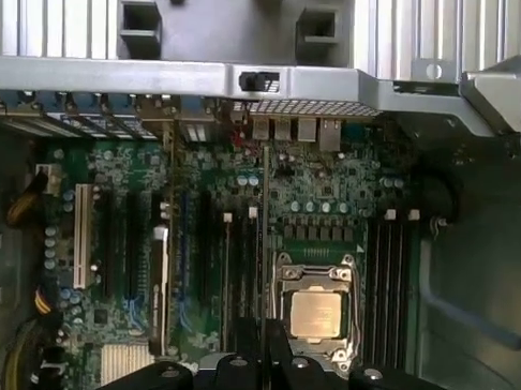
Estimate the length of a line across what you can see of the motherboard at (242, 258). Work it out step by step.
Physical span ≈ 27.7 cm
Endpoints: (43, 272), (366, 250)
Span in pixels = √((366 − 43)² + (272 − 250)²) = 324 px
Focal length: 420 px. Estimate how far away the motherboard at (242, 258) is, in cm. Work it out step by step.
Depth = focal length × physical span ÷ span in pixels = 420 × 27.7 ÷ 324 = 35.9 cm
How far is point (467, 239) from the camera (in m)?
0.302
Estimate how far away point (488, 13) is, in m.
0.386
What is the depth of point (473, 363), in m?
0.288
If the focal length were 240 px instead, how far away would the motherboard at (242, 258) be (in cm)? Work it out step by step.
Depth = focal length × physical span ÷ span in pixels = 240 × 27.7 ÷ 324 = 20.5 cm
